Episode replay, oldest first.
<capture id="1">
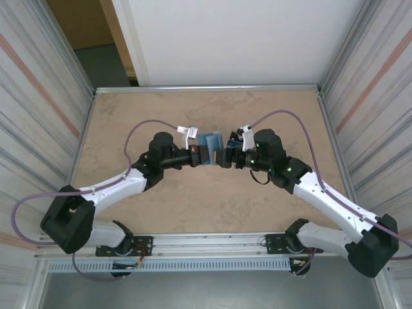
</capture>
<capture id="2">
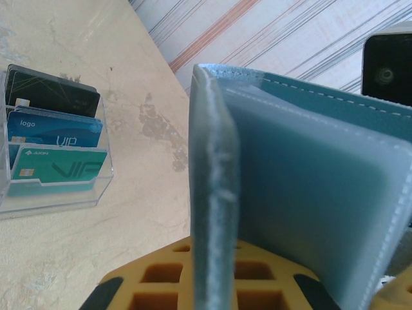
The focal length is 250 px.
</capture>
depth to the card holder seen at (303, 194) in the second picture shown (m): 0.063
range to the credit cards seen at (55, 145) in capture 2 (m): 0.238
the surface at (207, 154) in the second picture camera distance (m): 0.052
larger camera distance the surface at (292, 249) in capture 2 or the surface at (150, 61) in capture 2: surface at (150, 61) in capture 2
